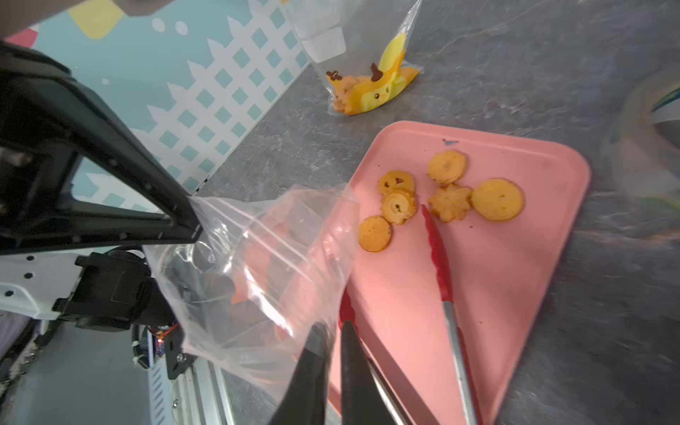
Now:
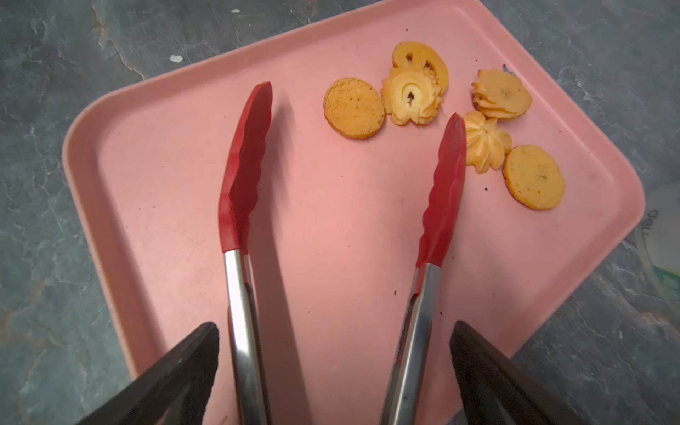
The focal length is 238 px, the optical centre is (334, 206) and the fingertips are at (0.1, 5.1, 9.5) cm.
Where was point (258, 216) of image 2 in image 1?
[359, 320]
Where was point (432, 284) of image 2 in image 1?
[450, 312]
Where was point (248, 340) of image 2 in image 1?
[380, 386]
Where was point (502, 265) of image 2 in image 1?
[506, 269]
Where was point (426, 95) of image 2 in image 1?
[404, 202]
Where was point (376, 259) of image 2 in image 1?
[426, 310]
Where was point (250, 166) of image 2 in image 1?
[343, 300]
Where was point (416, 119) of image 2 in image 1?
[406, 216]
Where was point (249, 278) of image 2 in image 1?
[369, 355]
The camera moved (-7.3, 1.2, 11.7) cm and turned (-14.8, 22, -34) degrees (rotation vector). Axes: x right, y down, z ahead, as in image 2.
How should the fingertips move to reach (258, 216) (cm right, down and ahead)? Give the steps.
In image 1: (359, 320)
Lens distortion: small, but non-square pixels can throw off triangulation
Depth by eye ≈ 13.3 cm
Right of the camera = (x - centre x) * depth / focal length = (258 - 334) * 13.3 / 238 = -4.2 cm
Down from the camera = (y - centre y) * depth / focal length = (216 - 206) * 13.3 / 238 = 0.6 cm
From the fingertips = (right, down, depth) - fingertips = (-4.2, 0.6, 13.3) - (0.1, 5.1, 9.5) = (-4.3, -4.5, 3.8) cm
Would closing now pinch that exact spot? no
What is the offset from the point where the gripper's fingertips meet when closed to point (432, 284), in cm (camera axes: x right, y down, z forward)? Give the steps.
In image 1: (450, 312)
Lens distortion: small
Corrected for the turn = (450, 312) rotated by (14.8, -22, 34) degrees = (300, 258)
Shift in x = 300 - 432 = -132 px
Pixels from centre = 300 - 334 = -34 px
Depth = (focal length * move right - pixels from centre * move ahead) / shift = (238 * (-7.3) - (-34) * 11.7) / (-132) = (-1737.4 - (-397.8)) / (-132) = -1339.6 / (-132) = 10.1 cm
Right of the camera ≈ 4.2 cm
Down from the camera ≈ 3.1 cm
From the fingertips = (right, down, depth) - fingertips = (4.2, 3.1, 10.1) - (0.1, 5.1, 9.5) = (4.1, -2.0, 0.6) cm
Would closing now pinch that exact spot? no
